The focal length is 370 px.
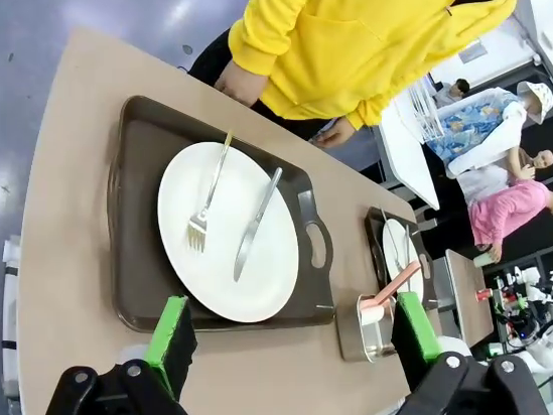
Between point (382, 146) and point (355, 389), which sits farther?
point (382, 146)

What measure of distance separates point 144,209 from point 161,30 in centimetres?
174.5

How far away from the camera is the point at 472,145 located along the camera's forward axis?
1.93m

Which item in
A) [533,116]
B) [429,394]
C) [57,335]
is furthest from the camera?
[533,116]

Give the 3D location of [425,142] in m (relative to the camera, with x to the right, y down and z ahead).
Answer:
(0.933, -0.407, 2.141)

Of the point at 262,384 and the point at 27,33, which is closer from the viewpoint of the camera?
the point at 262,384

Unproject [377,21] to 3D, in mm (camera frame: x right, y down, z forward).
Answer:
(179, -334, 582)

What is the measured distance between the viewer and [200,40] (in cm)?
203.4

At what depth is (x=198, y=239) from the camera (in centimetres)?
45.4

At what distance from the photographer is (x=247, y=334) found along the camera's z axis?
0.47 metres

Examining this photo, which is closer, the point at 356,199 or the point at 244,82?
the point at 244,82

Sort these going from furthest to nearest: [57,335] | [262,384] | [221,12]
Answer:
1. [221,12]
2. [262,384]
3. [57,335]

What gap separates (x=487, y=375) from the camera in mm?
89

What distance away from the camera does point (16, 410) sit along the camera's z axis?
0.73 meters

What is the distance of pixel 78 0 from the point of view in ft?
4.50

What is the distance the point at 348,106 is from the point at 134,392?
0.79 m

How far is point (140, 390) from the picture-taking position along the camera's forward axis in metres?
0.09

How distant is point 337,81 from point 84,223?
0.55 metres

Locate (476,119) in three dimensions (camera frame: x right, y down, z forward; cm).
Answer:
(121.6, -53.5, 195.0)

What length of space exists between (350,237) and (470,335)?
1654 millimetres

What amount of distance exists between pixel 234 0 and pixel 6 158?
2.20 meters

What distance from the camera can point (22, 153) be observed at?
1.04m

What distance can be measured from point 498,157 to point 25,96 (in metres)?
2.32
